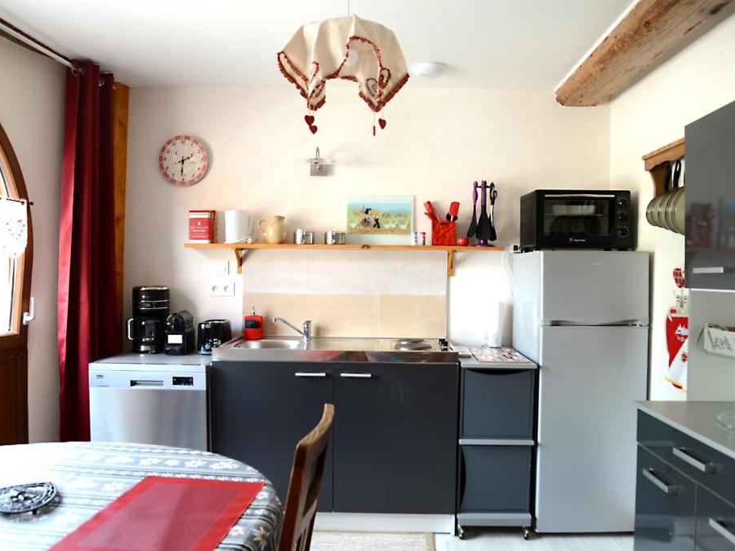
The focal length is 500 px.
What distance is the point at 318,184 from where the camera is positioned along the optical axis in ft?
10.8

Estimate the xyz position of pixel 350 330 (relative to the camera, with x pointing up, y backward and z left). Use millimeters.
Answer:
(-357, -3269, 109)

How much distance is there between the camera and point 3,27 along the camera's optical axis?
8.05ft

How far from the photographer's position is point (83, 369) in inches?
114

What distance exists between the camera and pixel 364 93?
1.47m

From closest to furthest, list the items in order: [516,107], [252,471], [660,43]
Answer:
1. [252,471]
2. [660,43]
3. [516,107]

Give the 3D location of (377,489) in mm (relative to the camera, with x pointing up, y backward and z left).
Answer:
(-1161, -2720, -58)

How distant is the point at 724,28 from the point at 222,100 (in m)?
2.76

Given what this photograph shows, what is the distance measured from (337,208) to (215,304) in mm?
1020

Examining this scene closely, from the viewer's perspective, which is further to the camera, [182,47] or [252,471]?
[182,47]

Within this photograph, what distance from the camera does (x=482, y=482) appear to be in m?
2.71

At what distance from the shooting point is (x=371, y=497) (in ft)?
8.93

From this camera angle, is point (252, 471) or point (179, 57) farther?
point (179, 57)

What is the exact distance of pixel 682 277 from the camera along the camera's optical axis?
243 centimetres

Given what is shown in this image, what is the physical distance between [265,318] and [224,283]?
0.35 metres

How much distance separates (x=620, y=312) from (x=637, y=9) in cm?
145

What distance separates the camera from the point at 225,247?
313 centimetres

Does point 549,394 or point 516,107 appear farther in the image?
point 516,107

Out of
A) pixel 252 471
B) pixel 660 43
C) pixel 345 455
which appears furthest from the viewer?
pixel 345 455

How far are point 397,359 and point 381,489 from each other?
71cm

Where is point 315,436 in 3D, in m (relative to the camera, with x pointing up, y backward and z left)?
(-0.39, -1.22, 0.13)

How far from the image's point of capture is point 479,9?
2.27 meters

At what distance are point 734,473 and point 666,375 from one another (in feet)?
3.59
